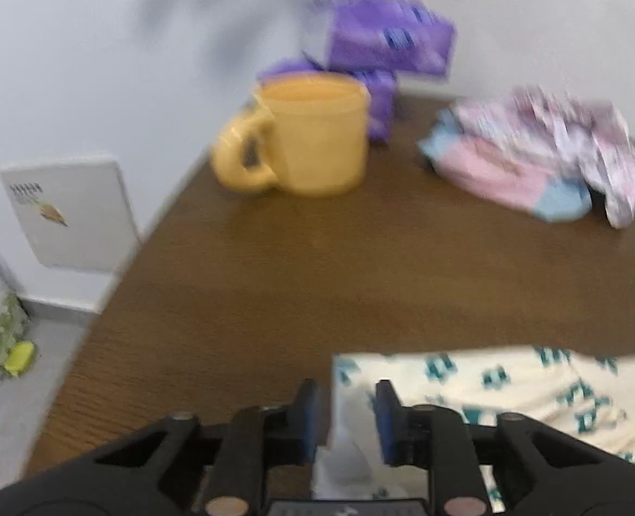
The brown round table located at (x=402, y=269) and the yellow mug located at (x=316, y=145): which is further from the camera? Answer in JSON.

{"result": "yellow mug"}

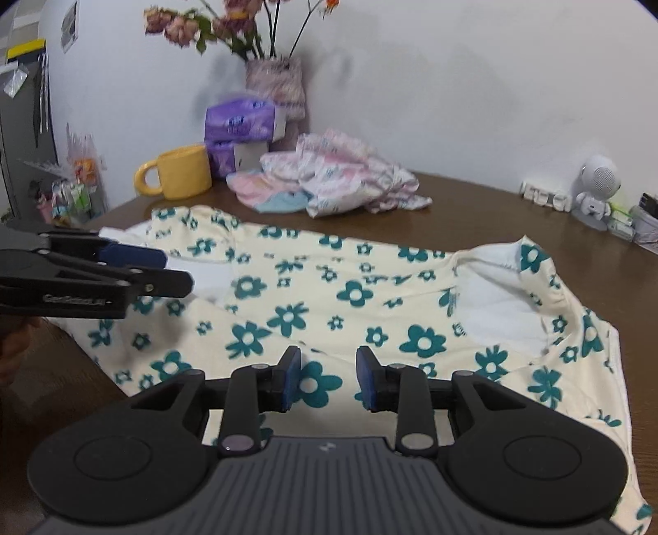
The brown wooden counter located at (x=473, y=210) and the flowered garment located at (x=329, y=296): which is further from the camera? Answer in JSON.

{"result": "brown wooden counter"}

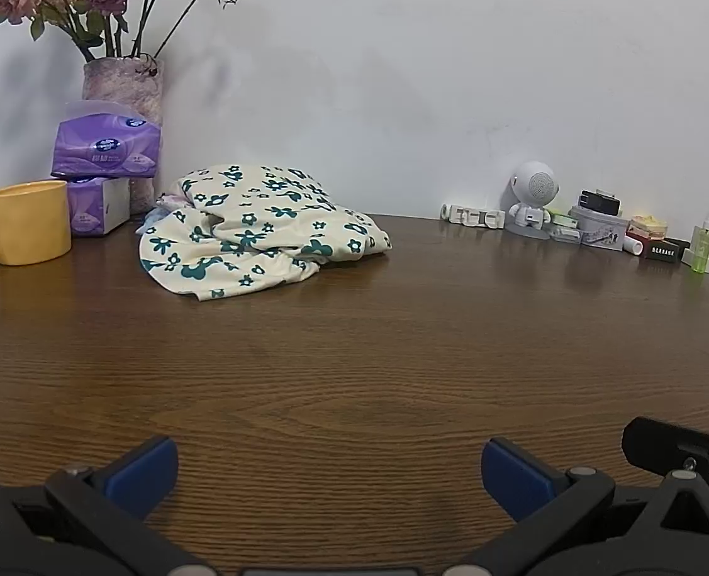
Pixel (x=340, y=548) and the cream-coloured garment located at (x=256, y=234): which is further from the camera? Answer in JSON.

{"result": "cream-coloured garment located at (x=256, y=234)"}

